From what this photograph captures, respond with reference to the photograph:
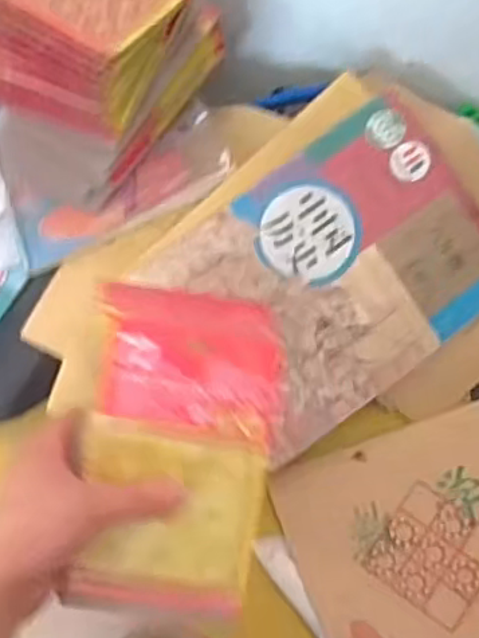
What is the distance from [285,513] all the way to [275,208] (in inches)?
9.12

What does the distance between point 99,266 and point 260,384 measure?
21.8 centimetres

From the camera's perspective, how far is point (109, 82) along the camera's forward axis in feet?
1.587

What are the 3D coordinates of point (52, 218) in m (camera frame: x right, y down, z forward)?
(-0.149, -0.081, 0.609)

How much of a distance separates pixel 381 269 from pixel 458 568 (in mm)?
230

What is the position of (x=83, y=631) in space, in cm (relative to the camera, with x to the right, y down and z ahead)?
(-24.7, 49.6, 118.3)

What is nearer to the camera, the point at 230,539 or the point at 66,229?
the point at 230,539

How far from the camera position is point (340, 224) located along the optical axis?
589 millimetres

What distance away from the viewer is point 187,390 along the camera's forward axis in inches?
16.62

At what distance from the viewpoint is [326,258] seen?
1.934ft

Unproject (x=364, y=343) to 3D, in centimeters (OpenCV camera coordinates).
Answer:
(9.4, 1.9, 58.7)

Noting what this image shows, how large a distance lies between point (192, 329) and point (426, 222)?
243mm

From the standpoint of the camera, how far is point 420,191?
0.594m

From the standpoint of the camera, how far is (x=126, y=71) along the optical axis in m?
0.498

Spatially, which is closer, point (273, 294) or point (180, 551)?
point (180, 551)

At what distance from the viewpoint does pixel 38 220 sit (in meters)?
0.608

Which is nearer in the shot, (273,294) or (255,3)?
(273,294)

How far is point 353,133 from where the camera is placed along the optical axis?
23.60 inches

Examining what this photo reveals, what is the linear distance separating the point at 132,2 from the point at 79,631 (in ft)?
3.253

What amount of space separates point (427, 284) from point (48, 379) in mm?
302

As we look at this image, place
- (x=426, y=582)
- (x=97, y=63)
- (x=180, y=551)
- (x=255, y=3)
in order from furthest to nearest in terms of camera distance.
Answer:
(x=255, y=3) > (x=426, y=582) > (x=97, y=63) > (x=180, y=551)

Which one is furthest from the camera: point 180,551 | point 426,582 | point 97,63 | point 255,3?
point 255,3

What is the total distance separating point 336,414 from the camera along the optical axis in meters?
0.585
